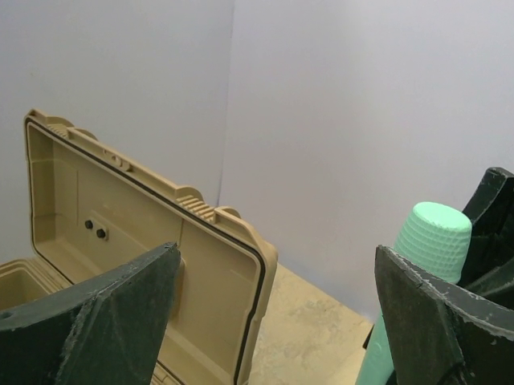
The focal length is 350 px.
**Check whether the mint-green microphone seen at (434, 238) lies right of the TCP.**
Yes

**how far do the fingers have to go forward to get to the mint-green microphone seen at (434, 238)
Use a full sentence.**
The gripper's remaining advance to be level with the mint-green microphone seen at (434, 238) is 0.039 metres.

